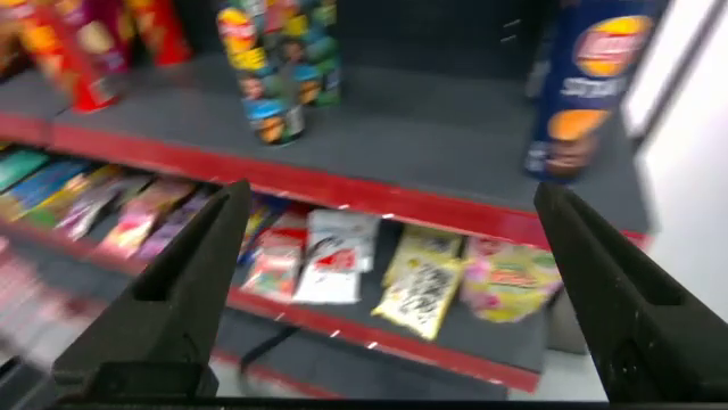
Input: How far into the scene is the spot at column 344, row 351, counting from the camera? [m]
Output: Roughly 1.129 meters from the viewpoint.
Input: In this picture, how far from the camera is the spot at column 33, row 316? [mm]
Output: It's 1314 millimeters away.
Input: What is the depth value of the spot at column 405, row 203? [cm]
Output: The camera is 44.4 centimeters from the spot at column 405, row 203.
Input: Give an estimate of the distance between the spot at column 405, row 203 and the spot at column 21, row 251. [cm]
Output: Estimated: 173.8 centimeters.
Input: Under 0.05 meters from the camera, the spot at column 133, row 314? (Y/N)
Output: N
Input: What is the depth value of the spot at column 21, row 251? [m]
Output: Looks like 1.459 meters.
